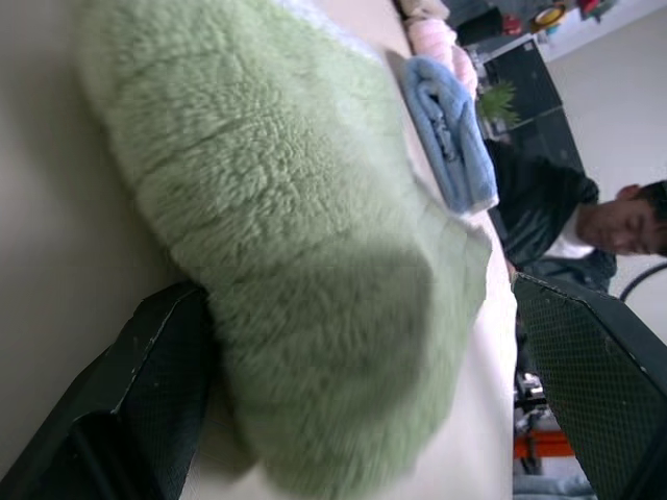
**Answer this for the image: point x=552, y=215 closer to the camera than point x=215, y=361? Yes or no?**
No

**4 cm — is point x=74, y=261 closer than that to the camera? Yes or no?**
No

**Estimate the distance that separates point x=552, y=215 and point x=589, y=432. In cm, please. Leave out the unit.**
102.1

